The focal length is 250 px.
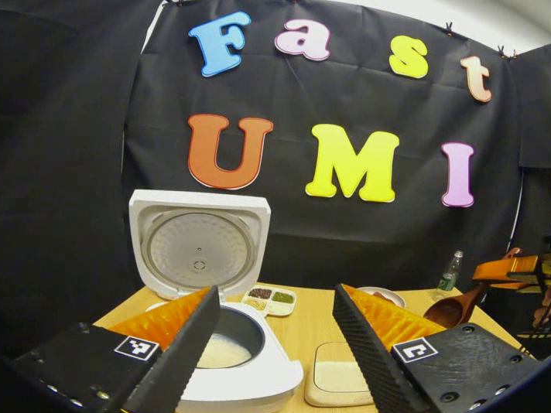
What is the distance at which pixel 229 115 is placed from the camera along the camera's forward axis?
812mm

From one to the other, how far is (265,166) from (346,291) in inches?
29.30

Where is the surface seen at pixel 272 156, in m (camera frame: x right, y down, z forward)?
(-0.013, -0.196, 0.839)

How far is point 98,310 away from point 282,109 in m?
1.15

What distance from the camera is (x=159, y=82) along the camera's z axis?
2.513 ft

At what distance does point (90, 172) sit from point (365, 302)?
900mm

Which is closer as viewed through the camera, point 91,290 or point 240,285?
point 240,285

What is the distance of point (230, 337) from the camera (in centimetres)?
44.3

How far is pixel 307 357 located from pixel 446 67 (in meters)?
1.23

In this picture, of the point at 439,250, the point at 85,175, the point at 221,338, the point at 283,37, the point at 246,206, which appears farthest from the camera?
the point at 439,250

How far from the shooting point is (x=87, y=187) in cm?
66.7

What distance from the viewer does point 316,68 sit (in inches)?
30.10

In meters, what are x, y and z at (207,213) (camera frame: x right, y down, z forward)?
(-0.105, 0.014, 0.370)

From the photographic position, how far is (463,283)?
758mm

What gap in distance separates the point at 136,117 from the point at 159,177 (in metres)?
0.29

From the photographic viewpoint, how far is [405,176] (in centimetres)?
81.2

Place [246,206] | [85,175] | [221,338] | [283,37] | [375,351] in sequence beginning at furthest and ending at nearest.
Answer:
[283,37] > [85,175] > [221,338] > [246,206] > [375,351]

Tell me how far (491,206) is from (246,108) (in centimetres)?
105.3

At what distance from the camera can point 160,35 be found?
71.6cm

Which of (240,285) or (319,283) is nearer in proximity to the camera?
(240,285)

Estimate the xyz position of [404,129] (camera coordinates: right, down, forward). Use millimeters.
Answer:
(475, -313, 778)

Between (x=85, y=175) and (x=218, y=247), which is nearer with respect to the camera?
(x=218, y=247)

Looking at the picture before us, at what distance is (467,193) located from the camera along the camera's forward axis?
755mm
